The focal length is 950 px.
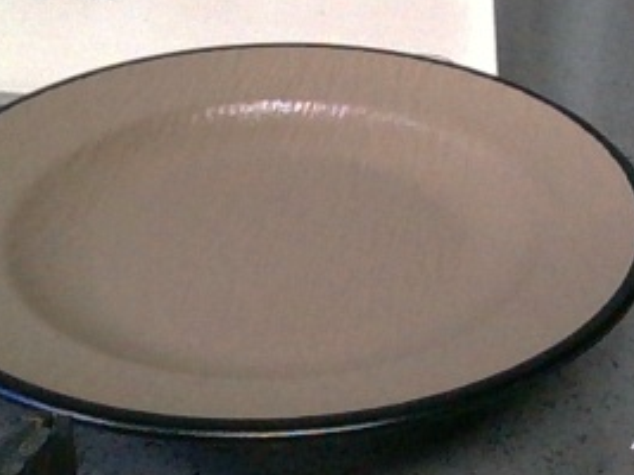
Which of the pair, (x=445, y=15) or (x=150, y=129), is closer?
(x=150, y=129)

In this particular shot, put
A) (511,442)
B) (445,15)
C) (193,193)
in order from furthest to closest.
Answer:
1. (445,15)
2. (193,193)
3. (511,442)

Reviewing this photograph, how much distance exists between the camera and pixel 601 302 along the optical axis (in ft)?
0.768

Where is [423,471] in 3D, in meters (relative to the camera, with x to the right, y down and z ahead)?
(0.029, 0.062, 0.250)

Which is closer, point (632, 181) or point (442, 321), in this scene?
point (442, 321)

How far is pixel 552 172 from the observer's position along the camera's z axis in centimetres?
30.8

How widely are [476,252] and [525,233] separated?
0.054 feet

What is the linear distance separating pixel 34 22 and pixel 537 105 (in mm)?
357

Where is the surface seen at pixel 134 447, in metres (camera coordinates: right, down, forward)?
(-0.049, 0.057, 0.260)

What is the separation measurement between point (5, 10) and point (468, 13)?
0.942ft

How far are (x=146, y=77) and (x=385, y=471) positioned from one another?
0.186 meters

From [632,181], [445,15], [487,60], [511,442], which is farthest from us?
[445,15]

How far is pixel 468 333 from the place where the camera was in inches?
9.32

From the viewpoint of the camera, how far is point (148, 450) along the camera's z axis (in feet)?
0.848

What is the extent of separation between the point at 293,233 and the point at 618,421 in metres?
0.119

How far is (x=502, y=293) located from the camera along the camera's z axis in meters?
0.265

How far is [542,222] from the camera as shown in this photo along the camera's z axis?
0.291 m

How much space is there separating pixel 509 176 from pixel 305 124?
8.6cm

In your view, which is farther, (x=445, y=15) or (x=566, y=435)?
(x=445, y=15)

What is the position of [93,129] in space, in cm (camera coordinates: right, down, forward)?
(-7.9, -3.8, 34.0)

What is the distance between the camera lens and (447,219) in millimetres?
314

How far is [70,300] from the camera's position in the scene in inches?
10.91

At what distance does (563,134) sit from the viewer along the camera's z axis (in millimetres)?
320
